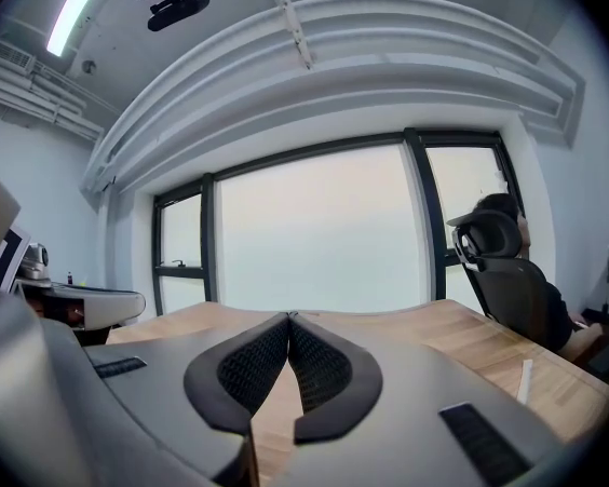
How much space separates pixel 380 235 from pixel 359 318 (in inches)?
22.83

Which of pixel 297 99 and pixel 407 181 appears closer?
pixel 297 99

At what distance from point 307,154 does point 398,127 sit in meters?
0.678

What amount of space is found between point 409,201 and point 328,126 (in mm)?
712

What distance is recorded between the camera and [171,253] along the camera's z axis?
1.424 meters

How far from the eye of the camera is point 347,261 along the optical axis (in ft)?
3.482

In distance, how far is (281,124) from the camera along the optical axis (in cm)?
81.0

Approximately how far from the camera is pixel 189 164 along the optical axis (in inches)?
40.00

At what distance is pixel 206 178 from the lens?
122.5cm

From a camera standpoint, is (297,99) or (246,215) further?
(246,215)

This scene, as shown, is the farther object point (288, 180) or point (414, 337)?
point (288, 180)

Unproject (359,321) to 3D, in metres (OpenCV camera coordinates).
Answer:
(0.219, 0.310, 0.614)

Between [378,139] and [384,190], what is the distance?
0.364 meters

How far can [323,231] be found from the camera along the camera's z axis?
1.099 m

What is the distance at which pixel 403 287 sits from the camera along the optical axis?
97.8 cm

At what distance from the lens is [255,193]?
1.221 meters

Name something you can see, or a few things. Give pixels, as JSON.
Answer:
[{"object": "office chair", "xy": [505, 269]}, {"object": "white stick", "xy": [524, 379]}]

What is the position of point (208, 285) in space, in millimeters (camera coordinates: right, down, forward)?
(-771, 357, 1188)
